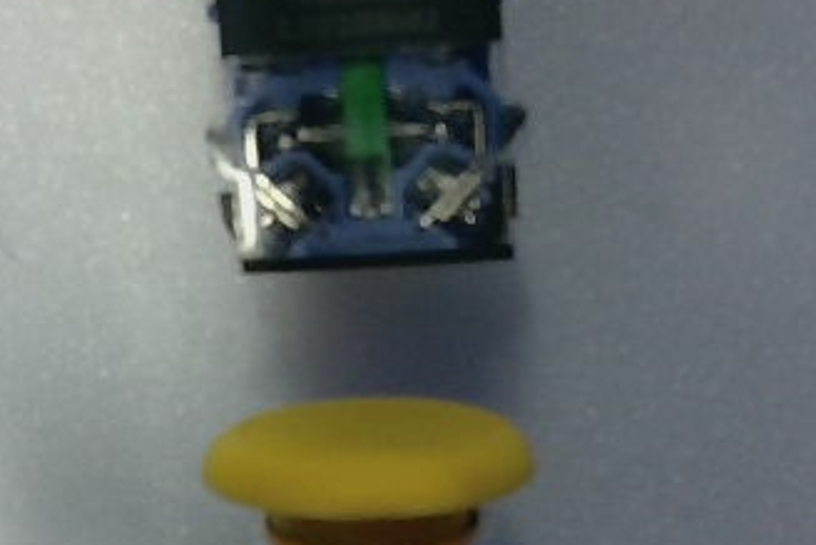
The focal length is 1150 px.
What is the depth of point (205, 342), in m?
0.17
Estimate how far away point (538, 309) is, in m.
0.17
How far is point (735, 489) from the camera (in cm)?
16.6
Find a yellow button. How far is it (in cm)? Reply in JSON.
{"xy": [339, 459], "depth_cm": 13.4}
